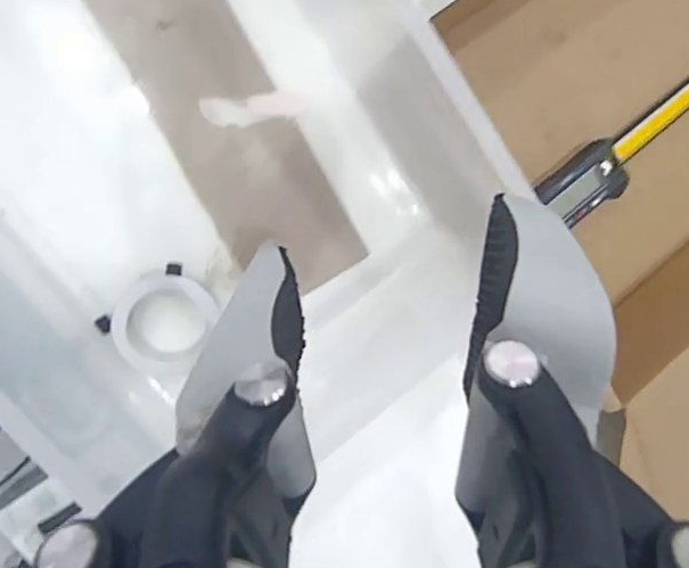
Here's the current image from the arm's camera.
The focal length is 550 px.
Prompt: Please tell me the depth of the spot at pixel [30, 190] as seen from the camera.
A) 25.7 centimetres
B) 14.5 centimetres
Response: A

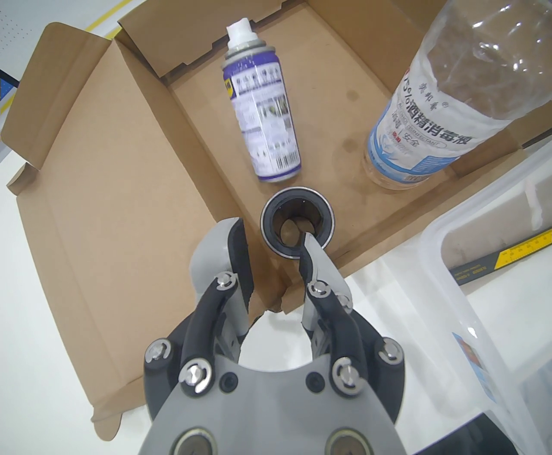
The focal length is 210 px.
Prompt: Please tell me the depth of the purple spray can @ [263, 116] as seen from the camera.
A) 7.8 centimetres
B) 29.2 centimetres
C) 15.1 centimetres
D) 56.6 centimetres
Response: C

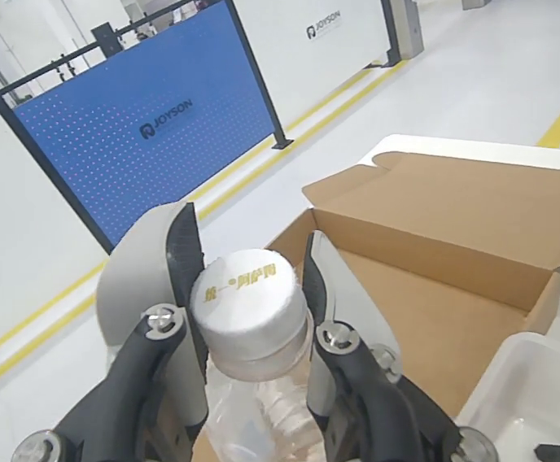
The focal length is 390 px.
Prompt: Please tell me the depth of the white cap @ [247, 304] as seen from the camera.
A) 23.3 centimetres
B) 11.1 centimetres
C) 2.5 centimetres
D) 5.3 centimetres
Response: B

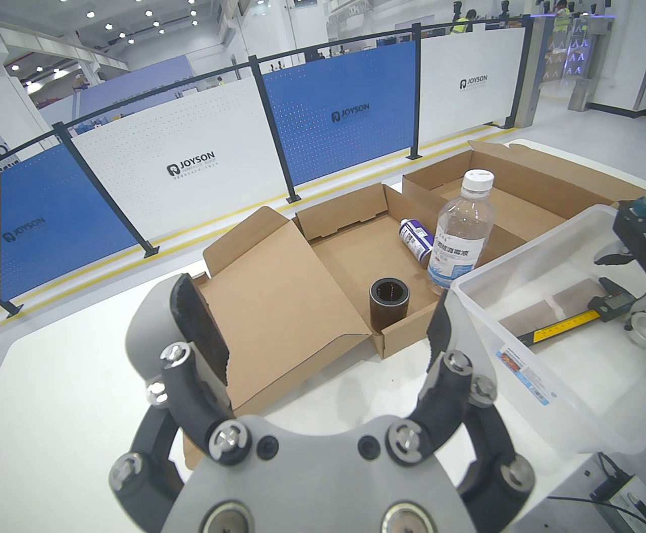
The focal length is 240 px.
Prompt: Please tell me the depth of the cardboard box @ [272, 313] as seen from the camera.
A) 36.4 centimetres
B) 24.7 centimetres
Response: A

